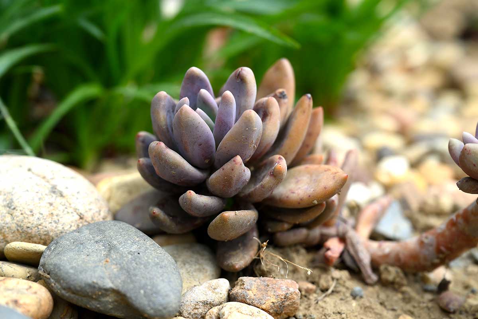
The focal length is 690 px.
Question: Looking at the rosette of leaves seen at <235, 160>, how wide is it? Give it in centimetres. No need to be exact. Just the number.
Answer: 8

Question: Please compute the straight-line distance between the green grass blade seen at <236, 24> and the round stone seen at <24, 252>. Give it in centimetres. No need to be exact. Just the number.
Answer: 14

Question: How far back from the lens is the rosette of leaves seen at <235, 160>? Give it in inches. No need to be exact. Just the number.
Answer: 10

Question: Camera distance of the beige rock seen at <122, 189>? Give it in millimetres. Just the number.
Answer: 309

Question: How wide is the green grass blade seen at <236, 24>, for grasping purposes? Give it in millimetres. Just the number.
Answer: 7

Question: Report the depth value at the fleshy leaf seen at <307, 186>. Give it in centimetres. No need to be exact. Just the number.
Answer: 27

